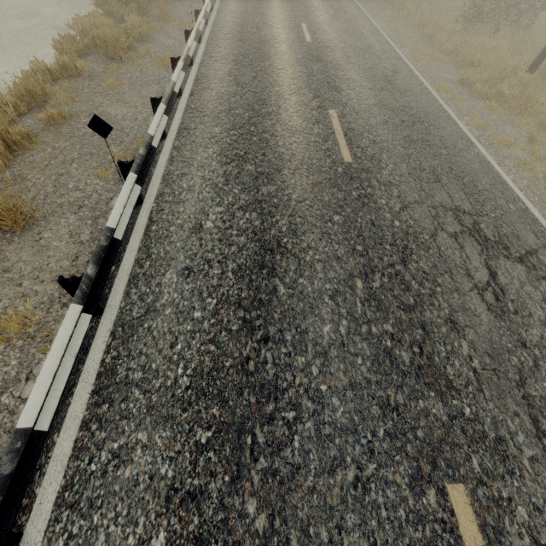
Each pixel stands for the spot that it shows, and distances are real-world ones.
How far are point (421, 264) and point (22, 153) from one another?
7.35 meters

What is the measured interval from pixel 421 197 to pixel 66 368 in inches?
227

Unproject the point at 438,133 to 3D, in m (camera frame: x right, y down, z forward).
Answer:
(4.12, -3.47, 6.79)

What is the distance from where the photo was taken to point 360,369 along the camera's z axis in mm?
3096

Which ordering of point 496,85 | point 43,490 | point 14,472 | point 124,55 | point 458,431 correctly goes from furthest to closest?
point 496,85 → point 124,55 → point 458,431 → point 43,490 → point 14,472

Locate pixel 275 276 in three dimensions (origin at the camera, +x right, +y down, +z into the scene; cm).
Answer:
(3, 5, 375)

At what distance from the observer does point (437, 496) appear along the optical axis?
2482 mm

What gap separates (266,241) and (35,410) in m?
3.07

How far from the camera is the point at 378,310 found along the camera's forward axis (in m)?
3.56

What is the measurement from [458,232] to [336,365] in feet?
11.0

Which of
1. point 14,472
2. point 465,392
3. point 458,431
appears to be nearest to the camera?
point 14,472

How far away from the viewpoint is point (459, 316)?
365cm

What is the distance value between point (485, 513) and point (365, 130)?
676 centimetres

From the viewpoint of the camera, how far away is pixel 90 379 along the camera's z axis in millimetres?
2885

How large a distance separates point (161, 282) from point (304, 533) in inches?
118

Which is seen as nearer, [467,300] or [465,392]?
[465,392]

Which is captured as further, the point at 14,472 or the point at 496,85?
the point at 496,85

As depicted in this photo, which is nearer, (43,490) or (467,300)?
(43,490)

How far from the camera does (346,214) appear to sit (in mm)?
4598

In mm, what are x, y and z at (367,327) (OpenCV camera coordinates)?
(1179, 677, 3414)

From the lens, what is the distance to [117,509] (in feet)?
7.53

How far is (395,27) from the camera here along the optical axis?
13273 mm

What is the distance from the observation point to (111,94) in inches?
267
